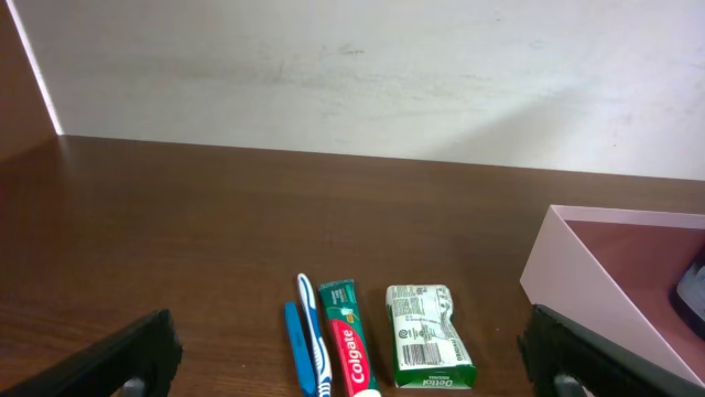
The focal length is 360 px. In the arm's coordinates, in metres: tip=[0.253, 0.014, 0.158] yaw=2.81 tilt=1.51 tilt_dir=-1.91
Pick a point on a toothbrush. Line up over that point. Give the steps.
Toothbrush: at (322, 362)
Where the gripper would land: below the image
Gap right in the image ≈ -0.013 m
Gap up in the image ≈ 0.103 m
Image right, in the arm's axes = (cos(yaw), sin(yaw)) = (cos(2.81), sin(2.81)) = (-0.946, 0.326)
Image up, in the arm's axes = (-sin(yaw), cos(yaw)) = (-0.326, -0.946)
Move = gap right * image right + gap up * image up = -0.013 * (-0.946, 0.326) + 0.103 * (-0.326, -0.946) = (-0.021, -0.102) m
New position = tip + move = (0.253, 0.014) + (-0.021, -0.102) = (0.232, -0.088) m
Distance to move = sqrt((-0.021)^2 + (-0.102)^2) = 0.104 m
Already lined up (within 0.02 m)? 0.104 >= 0.02, so no
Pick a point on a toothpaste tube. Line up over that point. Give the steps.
Toothpaste tube: at (336, 291)
Where the gripper would land: below the image
Gap right in the image ≈ -0.006 m
Gap up in the image ≈ 0.178 m
Image right, in the arm's axes = (cos(yaw), sin(yaw)) = (cos(2.81), sin(2.81)) = (-0.946, 0.326)
Image up, in the arm's axes = (-sin(yaw), cos(yaw)) = (-0.326, -0.946)
Move = gap right * image right + gap up * image up = -0.006 * (-0.946, 0.326) + 0.178 * (-0.326, -0.946) = (-0.052, -0.170) m
New position = tip + move = (0.253, 0.014) + (-0.052, -0.170) = (0.201, -0.156) m
Distance to move = sqrt((-0.052)^2 + (-0.170)^2) = 0.178 m
Already lined up (within 0.02 m)? 0.178 >= 0.02, so no
